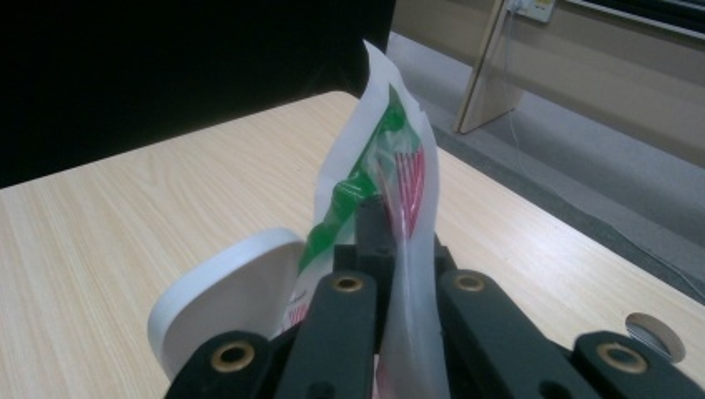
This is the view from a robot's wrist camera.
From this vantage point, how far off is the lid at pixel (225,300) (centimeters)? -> 13.8
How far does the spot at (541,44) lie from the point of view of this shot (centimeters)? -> 140.4
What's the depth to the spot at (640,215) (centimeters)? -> 152.5
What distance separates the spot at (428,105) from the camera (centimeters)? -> 203.4
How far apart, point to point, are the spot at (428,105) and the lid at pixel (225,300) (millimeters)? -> 2035
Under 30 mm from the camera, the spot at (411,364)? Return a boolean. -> False
